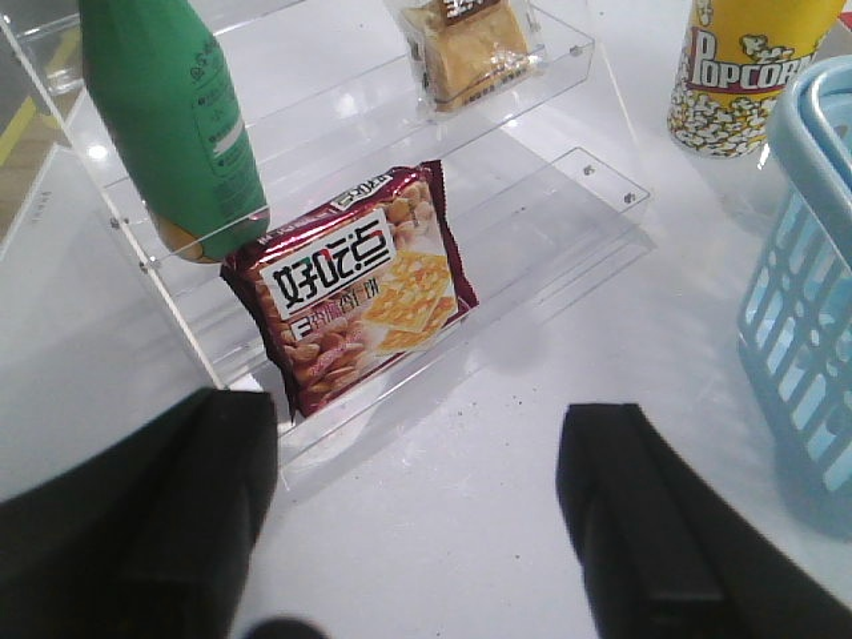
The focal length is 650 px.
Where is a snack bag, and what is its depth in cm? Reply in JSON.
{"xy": [353, 286], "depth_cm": 38.4}
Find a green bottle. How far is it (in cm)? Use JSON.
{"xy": [155, 67], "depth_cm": 29.5}
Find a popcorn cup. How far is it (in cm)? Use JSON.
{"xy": [747, 47], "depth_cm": 49.3}
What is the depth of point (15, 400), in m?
0.45
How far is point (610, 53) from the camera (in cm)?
69.4
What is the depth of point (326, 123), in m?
0.63
